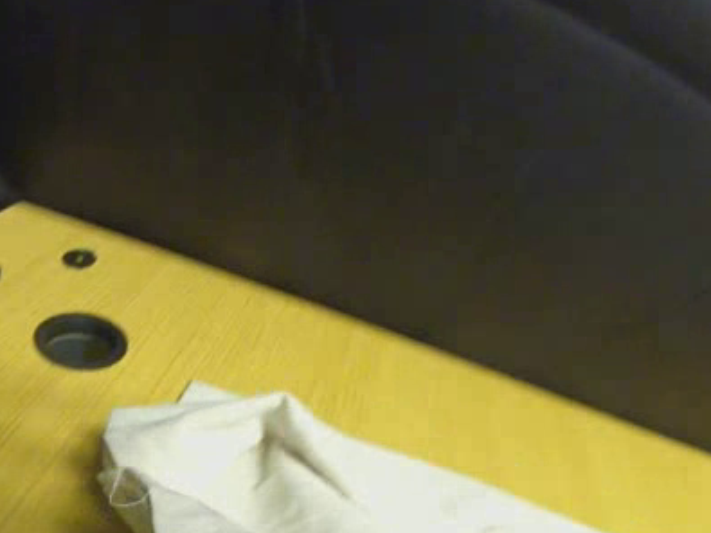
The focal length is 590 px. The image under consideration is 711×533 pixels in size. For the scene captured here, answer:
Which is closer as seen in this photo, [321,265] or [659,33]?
[659,33]

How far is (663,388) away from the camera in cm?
37.4

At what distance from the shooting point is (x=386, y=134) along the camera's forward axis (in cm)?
29.9

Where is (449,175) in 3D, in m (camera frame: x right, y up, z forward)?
(0.051, 0.057, 0.308)

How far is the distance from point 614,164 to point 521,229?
70 mm

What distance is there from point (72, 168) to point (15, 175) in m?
0.058

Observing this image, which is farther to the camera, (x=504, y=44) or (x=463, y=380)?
(x=463, y=380)

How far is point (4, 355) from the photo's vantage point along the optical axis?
26.5cm

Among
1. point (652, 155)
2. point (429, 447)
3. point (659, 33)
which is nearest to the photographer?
point (659, 33)

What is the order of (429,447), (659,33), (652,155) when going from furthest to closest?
1. (429,447)
2. (652,155)
3. (659,33)

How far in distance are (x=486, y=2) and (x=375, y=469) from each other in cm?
25.3

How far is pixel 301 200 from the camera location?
0.340m

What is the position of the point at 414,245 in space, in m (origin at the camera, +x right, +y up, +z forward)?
(0.036, 0.015, 0.344)

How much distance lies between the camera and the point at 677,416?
1.283ft

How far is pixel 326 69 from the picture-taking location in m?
0.279

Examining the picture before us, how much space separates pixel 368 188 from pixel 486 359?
171mm

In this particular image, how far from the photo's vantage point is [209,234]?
378mm

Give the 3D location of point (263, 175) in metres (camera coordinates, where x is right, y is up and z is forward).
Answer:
(-0.053, 0.062, 0.332)

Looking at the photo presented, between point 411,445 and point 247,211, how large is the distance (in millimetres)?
189

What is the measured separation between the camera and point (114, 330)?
1.019 feet

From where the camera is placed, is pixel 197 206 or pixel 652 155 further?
pixel 197 206

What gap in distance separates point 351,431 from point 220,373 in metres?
0.084

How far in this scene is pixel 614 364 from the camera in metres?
0.371
